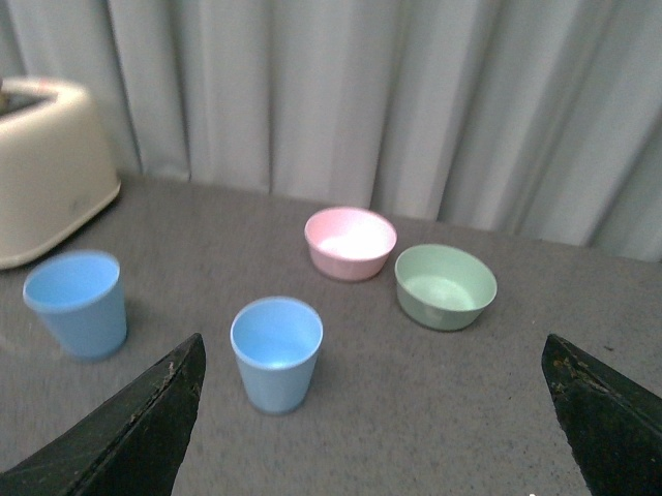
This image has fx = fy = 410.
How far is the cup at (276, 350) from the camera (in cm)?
36.1
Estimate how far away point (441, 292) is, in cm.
52.3
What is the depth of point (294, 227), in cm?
61.9
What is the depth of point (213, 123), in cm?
62.9
